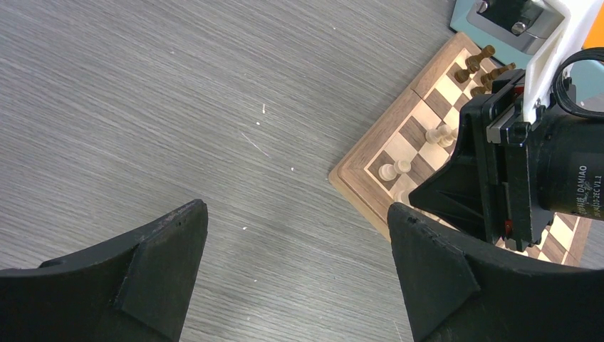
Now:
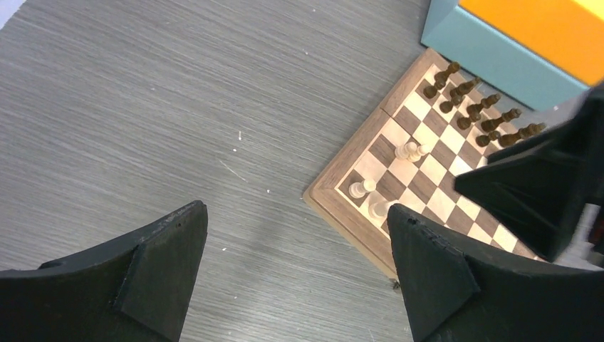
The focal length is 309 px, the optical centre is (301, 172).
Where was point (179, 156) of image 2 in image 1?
[198, 126]
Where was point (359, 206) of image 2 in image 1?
[389, 190]
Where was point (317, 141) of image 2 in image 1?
[343, 120]
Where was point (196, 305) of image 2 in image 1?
[213, 287]
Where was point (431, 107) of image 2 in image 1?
[462, 92]
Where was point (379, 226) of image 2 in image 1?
hidden
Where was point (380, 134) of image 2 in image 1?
[411, 116]
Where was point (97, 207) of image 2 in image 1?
[108, 175]
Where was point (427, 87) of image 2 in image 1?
[459, 71]
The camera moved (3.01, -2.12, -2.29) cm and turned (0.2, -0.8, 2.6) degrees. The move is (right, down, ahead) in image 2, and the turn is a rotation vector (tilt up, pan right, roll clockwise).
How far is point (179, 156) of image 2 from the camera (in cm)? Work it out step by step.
In image 1: (198, 126)
Lens distortion: small
With the camera's turn undone = (198, 126) rotated by (-0.2, 0.8, -2.6) degrees = (201, 132)
Parallax in y = 132 - 156 = -24 px
Pixels from centre = 132 - 172 = -40 px
Depth = (focal length · move down - pixels from centre · move ahead) / parallax = (309 · (-2.12) - (-40) · (-2.29)) / (-24) = (-655.08 - 91.6) / (-24) = -746.68 / (-24) = 31.1 cm
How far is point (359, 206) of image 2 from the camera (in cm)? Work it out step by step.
In image 1: (389, 190)
Lens distortion: small
With the camera's turn undone = (389, 190) rotated by (-0.2, 0.8, -2.6) degrees = (394, 187)
Parallax in x = 394 - 359 = 35 px
Pixels from centre = 394 - 301 = 93 px
Depth = (focal length · move right - pixels from centre · move ahead) / parallax = (309 · 3.01 - 93 · (-2.29)) / 35 = (930.09 - (-212.97)) / 35 = 1143.06 / 35 = 32.7 cm
